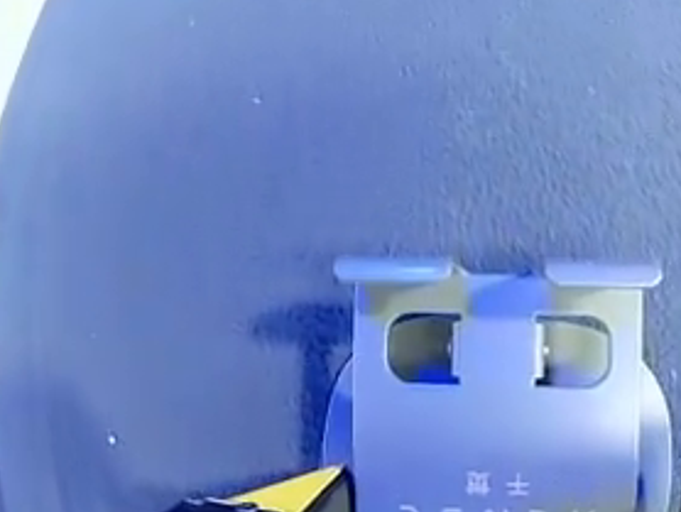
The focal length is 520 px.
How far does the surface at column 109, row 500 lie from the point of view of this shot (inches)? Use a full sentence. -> The camera is separated from the surface at column 109, row 500 by 5.6 in.
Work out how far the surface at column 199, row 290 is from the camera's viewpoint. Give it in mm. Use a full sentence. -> In camera coordinates, the surface at column 199, row 290 has a depth of 139 mm.
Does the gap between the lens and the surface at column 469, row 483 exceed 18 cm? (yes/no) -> No.
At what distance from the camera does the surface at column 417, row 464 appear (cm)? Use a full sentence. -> Measured from the camera, the surface at column 417, row 464 is 9.7 cm away.
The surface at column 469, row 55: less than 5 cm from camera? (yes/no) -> No.
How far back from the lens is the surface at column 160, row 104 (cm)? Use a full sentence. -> Measured from the camera, the surface at column 160, row 104 is 15.5 cm away.
